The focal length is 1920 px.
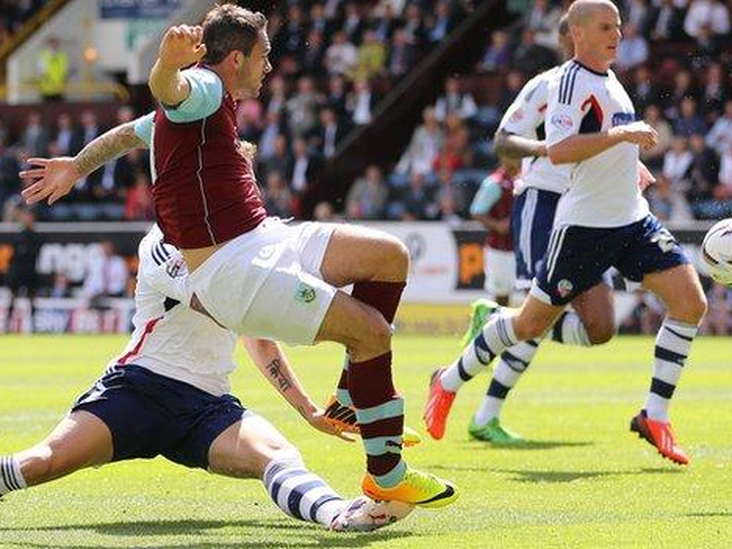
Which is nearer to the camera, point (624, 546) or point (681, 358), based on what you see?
point (624, 546)

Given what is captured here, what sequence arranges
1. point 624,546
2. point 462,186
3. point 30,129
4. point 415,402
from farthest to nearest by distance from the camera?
point 30,129 > point 462,186 > point 415,402 > point 624,546

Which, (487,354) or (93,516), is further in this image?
(487,354)

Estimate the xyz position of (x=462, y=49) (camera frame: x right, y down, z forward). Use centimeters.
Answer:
(162, -379, 3242)

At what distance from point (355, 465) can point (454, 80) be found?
20.2 m

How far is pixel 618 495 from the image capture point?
29.1ft

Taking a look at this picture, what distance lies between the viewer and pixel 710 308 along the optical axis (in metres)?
25.8

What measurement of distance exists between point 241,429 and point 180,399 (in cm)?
28

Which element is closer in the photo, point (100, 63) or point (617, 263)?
point (617, 263)

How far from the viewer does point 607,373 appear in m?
18.3

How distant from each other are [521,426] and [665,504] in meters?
4.53

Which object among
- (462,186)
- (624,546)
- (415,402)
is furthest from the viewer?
(462,186)

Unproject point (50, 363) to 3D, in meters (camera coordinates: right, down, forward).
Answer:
(-3.34, 0.95, 20.32)

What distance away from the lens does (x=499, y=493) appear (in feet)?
29.6

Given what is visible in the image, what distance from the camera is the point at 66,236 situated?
3066 centimetres

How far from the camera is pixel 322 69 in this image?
33.0 meters

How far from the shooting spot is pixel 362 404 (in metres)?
7.35

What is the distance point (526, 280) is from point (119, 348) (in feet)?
39.2

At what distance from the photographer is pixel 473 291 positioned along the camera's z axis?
2712 cm

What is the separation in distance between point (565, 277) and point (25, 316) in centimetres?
2136

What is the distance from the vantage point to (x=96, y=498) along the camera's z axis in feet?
29.4

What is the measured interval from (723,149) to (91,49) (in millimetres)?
15779

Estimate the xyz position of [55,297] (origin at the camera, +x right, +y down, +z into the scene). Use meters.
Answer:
(-4.96, 0.37, 30.59)
